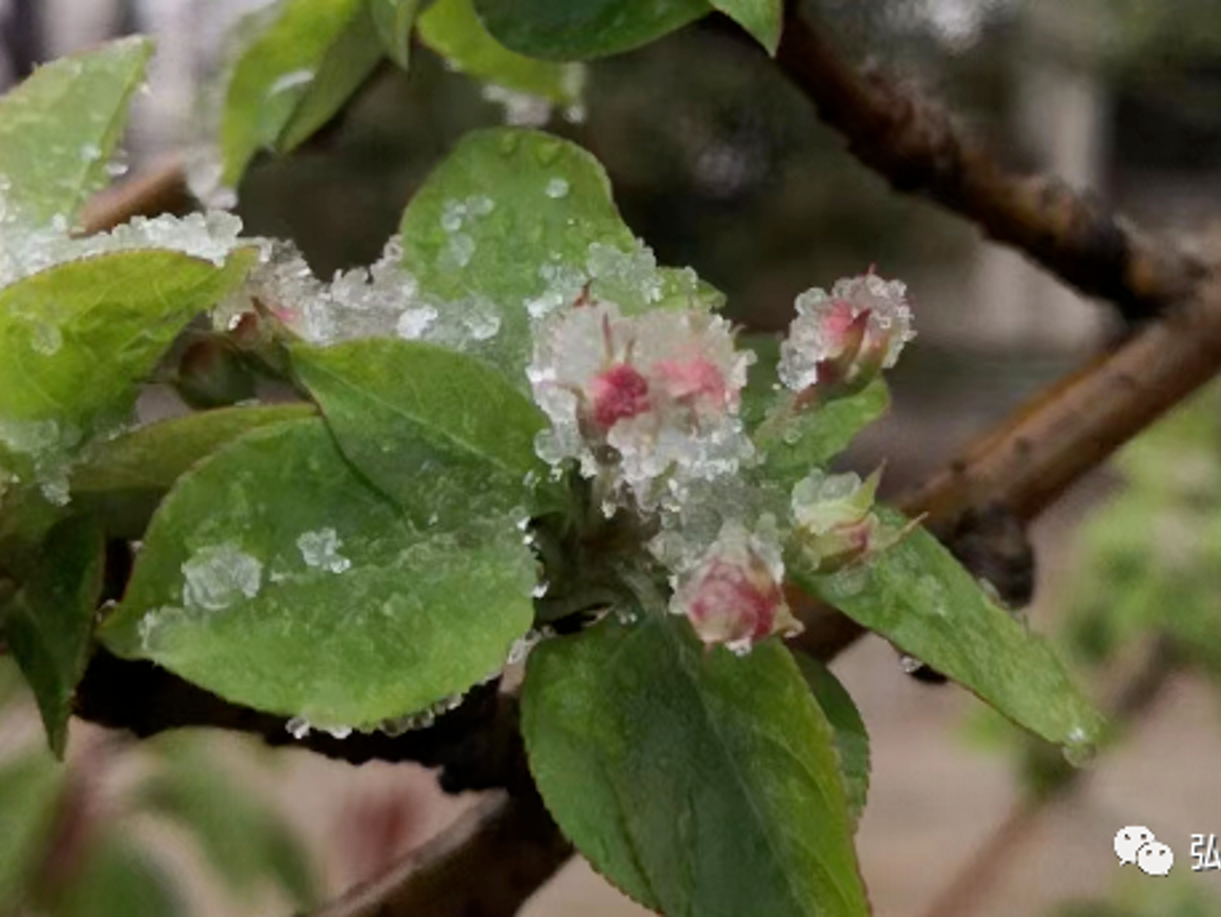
How long would a straight line from the flower cluster at pixel (705, 446) to the green leaf at pixel (315, 590) be? (Unit: m) No need to be exact.

approx. 0.04 meters

distance from point (817, 358) to point (897, 598)? (Unit: m) No need to be exact.

approx. 0.03 meters

Quick one: depth of the green leaf at pixel (315, 590)? (Unit: m) No need to be exact.

approx. 0.23 meters

I'm wondering how far point (523, 465) is from point (166, 278). (Unit: m) No need to be exact.

approx. 0.04 meters

At what distance from the camera does the flower cluster at pixel (705, 446) appear? (Unit: m) No need to be exact.

approx. 0.24 meters

Tell me if point (817, 358) is nearer to the camera than 0.4 meters. Write 1 for yes and 0 for no.

1

the camera and point (523, 465) less than 0.12 meters apart? Write 1 for yes and 0 for no.

0

